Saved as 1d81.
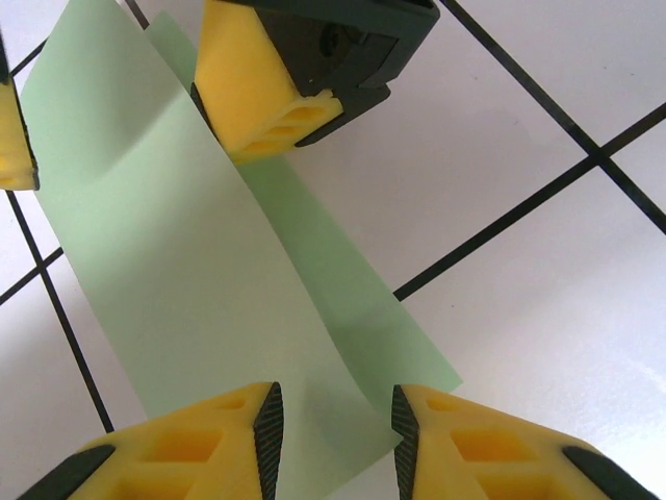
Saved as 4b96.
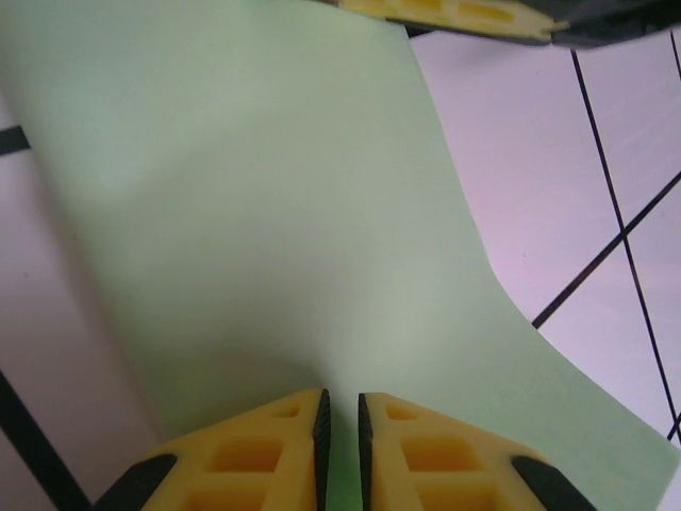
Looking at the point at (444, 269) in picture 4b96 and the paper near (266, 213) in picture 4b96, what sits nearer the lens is the paper near (266, 213) in picture 4b96.
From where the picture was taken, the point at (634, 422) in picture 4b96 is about eighteen centimetres away.
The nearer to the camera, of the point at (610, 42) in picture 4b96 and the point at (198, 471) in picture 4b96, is the point at (198, 471) in picture 4b96.
